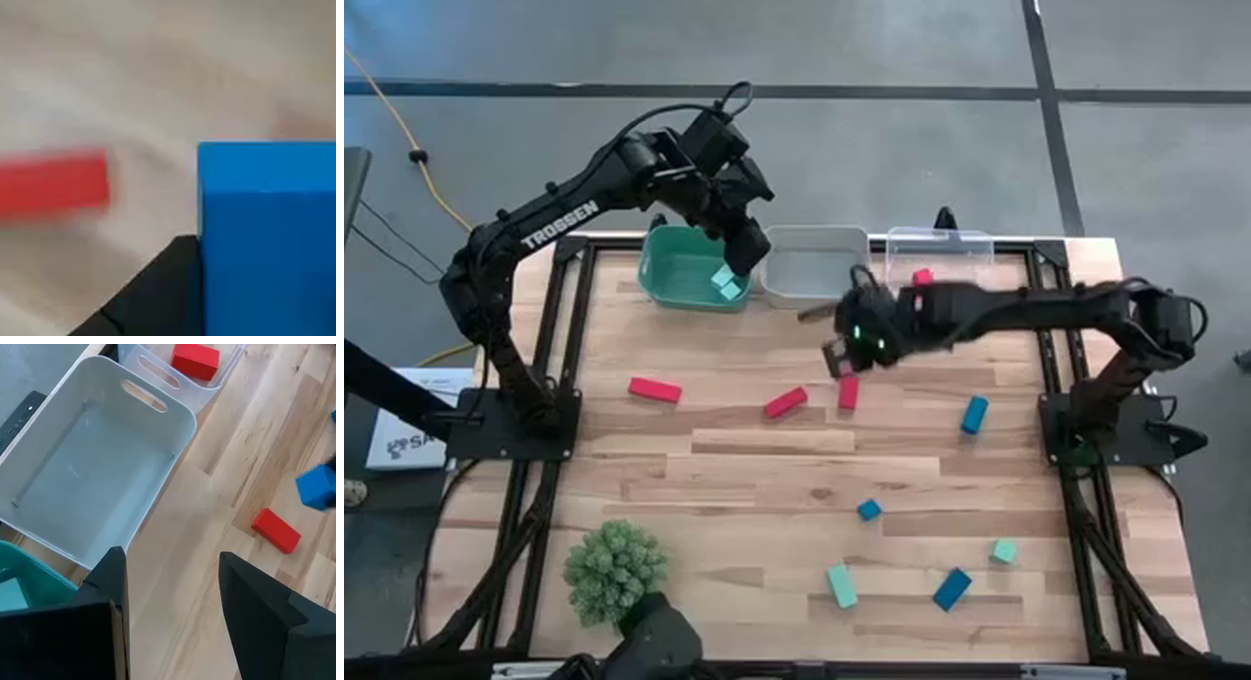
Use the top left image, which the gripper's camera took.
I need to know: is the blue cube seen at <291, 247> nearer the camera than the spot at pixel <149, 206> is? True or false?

True

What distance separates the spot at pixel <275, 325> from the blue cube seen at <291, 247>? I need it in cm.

1.3 cm

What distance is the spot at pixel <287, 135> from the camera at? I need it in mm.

233 mm

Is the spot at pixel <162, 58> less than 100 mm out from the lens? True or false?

False

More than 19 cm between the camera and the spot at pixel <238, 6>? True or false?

True

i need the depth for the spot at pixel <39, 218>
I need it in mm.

269 mm

